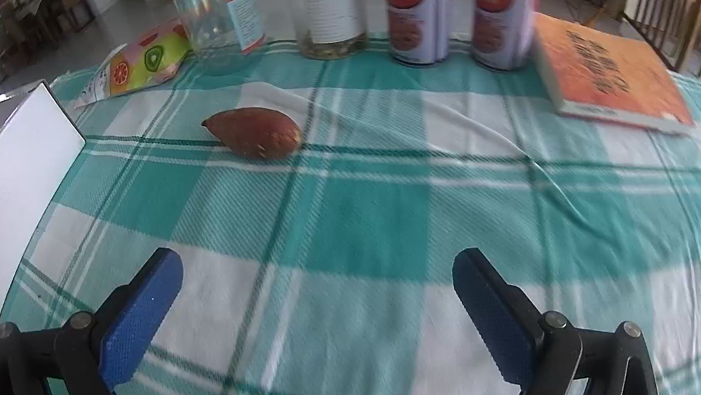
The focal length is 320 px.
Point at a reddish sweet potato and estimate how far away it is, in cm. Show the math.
Pixel: (251, 132)
Endpoints: (252, 107), (252, 158)
Size in pixels = 158 - 107 = 51 px
Real size: about 3.8 cm
Distance = focal length * real size / size in pixels = 320 * 3.8 / 51 = 23.8 cm
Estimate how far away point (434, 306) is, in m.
0.15
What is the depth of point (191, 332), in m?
0.17
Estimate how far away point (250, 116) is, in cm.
23.2
